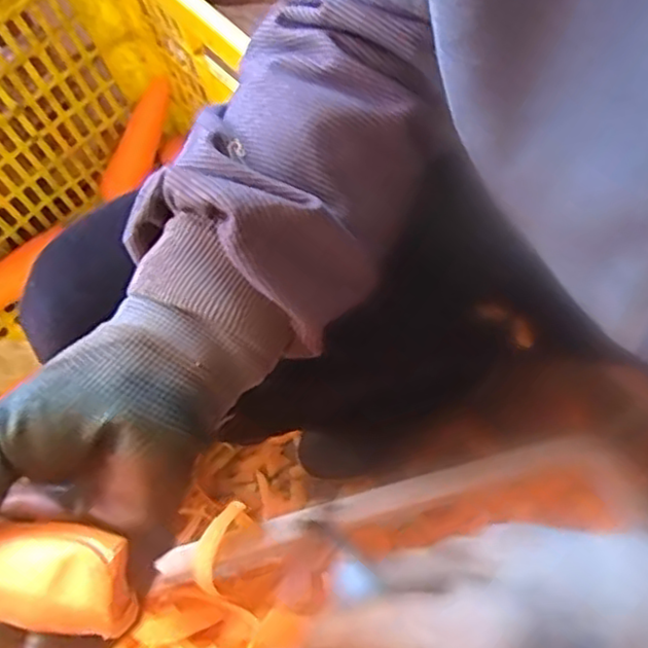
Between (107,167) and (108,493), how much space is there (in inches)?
23.63

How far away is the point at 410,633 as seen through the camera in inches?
9.05

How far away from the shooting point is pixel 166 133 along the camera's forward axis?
809 millimetres

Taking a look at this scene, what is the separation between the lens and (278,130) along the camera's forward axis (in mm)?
287

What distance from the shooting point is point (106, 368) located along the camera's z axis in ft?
0.84

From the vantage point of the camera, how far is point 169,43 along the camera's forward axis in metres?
0.66

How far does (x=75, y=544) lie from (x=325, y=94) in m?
0.20

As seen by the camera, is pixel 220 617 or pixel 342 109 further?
pixel 220 617

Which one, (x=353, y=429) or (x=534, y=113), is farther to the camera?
(x=353, y=429)

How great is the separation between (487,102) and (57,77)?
23.14 inches

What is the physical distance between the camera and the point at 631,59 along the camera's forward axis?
0.20 meters

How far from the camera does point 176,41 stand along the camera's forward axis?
0.65m

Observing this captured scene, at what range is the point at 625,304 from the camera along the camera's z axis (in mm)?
238

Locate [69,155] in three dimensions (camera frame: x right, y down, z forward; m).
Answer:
(-0.264, -0.177, 0.774)

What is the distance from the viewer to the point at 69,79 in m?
0.71

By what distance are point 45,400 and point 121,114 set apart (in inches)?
23.58

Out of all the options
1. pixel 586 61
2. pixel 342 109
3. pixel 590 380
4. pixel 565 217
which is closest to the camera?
pixel 586 61

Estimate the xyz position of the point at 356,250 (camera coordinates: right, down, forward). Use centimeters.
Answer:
(1.5, -3.1, 29.5)

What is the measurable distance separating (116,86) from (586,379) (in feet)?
1.85

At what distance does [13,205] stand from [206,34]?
322mm

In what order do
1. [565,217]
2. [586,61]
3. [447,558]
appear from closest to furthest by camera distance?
[586,61] → [565,217] → [447,558]

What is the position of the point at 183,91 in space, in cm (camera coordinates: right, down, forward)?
(-13.7, -23.3, 72.5)

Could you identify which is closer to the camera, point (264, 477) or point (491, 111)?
point (491, 111)
